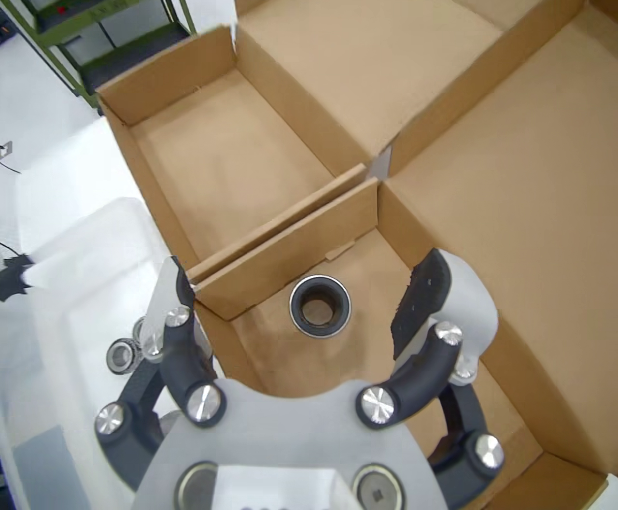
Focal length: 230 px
Out of the cardboard box at column 366, row 270 and the point at column 219, row 352, the one further from the camera is the cardboard box at column 366, row 270.
From where the picture was taken, the sleeve at column 319, row 305 is about 24.8 centimetres away.
Depth comparison of the point at column 227, row 162 and the point at column 500, row 59: the farther is the point at column 227, row 162.
Along the camera's viewing axis, the point at column 531, row 132 is 15.4 centimetres out.
In the comparison between the point at column 395, row 62 and the point at column 483, row 276, the closer to the camera is the point at column 483, row 276.
The distance separating the cardboard box at column 366, row 270 and the point at column 216, row 187 is roughly 21.9 centimetres.
The depth at the point at column 216, row 187 is 30.4 centimetres.
